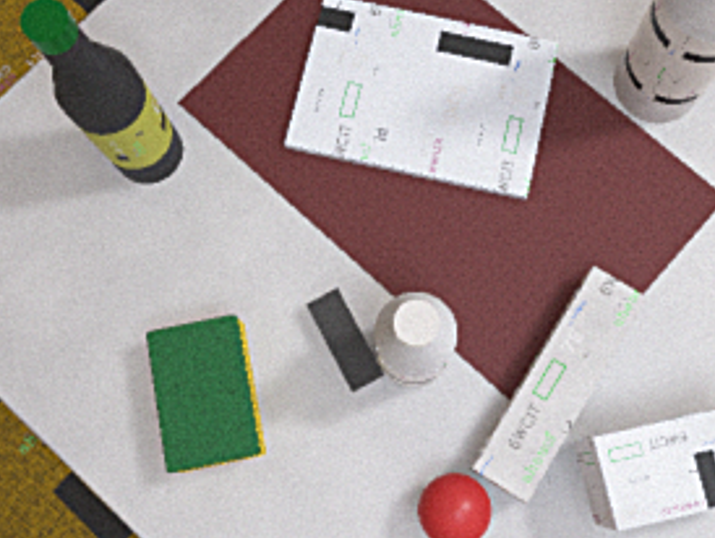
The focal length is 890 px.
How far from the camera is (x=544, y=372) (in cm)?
68.5

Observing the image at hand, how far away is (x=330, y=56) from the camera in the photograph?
781mm

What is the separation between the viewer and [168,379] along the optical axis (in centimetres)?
70.0

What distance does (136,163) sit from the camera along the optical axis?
0.724 meters

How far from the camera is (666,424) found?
632 millimetres

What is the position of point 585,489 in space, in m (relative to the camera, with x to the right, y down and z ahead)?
(0.184, 0.177, 0.698)

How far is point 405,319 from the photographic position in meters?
0.581

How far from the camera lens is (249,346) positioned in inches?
29.09

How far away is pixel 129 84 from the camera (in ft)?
2.089

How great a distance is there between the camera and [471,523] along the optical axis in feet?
2.123
